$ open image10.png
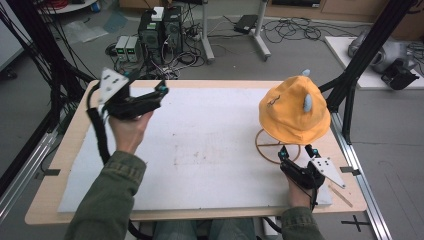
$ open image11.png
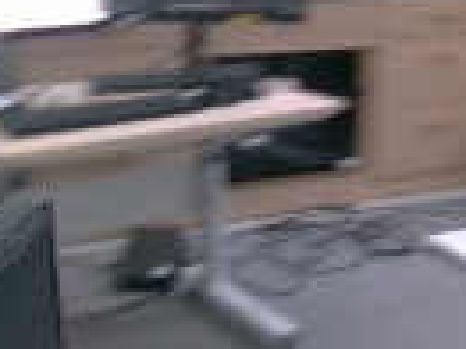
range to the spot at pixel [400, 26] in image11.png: 10 feet
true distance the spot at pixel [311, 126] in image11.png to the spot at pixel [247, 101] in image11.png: 4 feet
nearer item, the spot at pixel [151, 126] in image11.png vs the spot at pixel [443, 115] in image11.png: The spot at pixel [151, 126] in image11.png
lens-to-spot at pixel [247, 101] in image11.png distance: 6 feet
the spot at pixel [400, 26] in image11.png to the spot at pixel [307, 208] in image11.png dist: 3 feet
